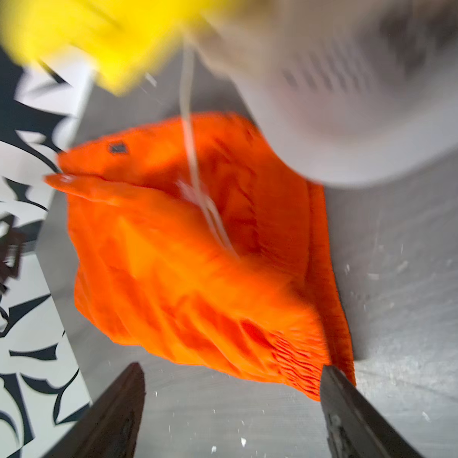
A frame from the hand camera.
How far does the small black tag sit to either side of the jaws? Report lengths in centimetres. left 15.3
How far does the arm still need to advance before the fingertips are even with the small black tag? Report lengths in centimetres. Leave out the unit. 30.3
